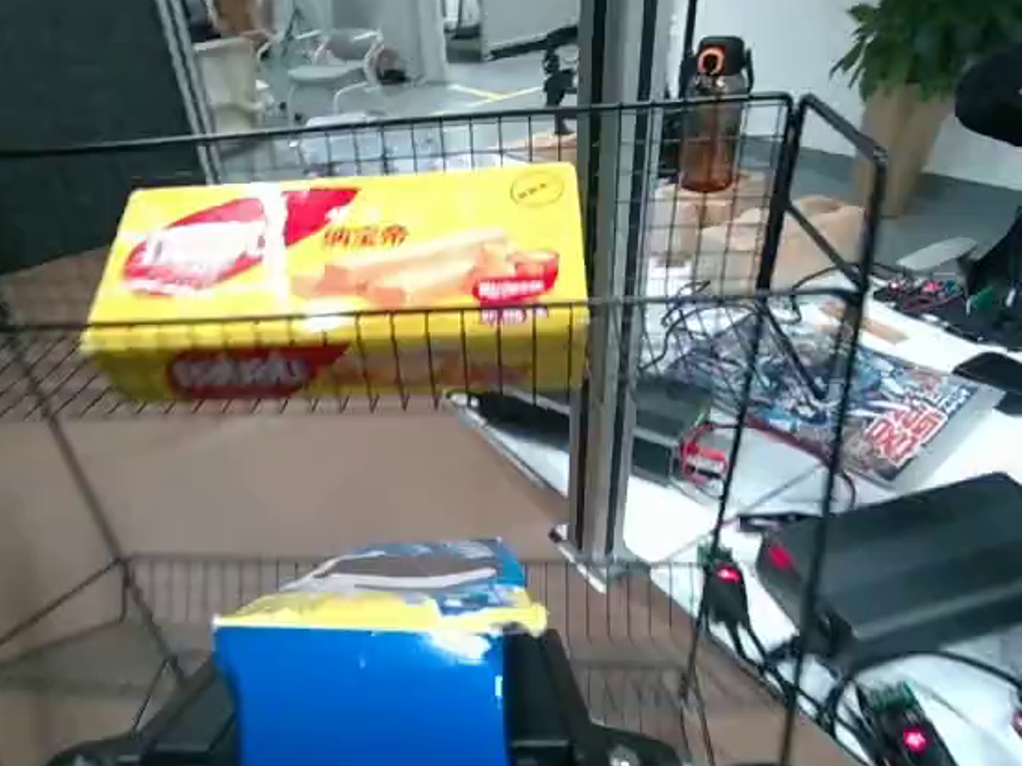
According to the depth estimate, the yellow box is 27cm from the camera.
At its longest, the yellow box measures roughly 20cm.
